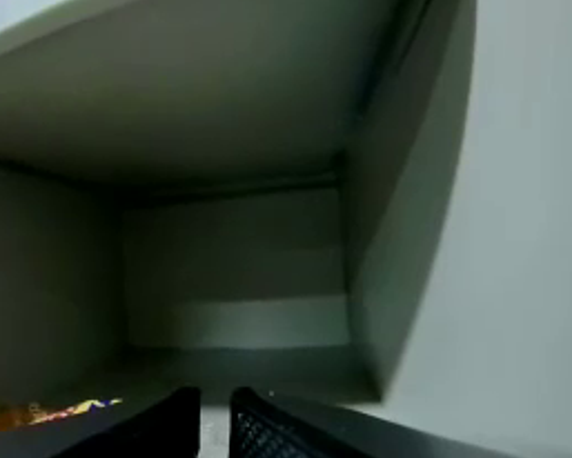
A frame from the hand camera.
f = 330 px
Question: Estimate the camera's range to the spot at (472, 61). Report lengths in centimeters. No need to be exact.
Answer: ~8 centimetres

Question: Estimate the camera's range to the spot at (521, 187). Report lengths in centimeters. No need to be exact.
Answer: ~7 centimetres

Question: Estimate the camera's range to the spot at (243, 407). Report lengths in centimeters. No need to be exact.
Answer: ~10 centimetres

